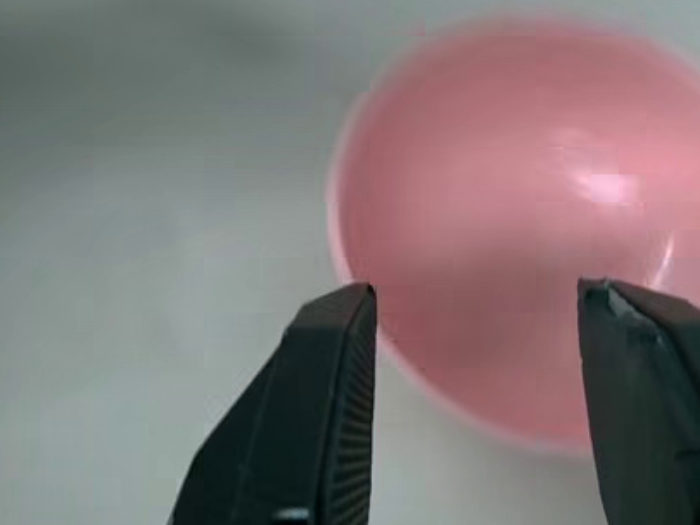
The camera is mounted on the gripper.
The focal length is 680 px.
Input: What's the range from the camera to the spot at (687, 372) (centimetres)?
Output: That's 6.6 centimetres.
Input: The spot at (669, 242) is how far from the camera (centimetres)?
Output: The depth is 22.8 centimetres.
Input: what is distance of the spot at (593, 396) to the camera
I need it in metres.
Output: The spot at (593, 396) sits about 0.092 metres away.
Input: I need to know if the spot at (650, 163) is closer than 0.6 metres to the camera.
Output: Yes.
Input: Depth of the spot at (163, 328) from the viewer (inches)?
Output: Approximately 9.3 inches.
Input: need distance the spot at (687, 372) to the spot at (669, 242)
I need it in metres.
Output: Best guess: 0.180 metres.
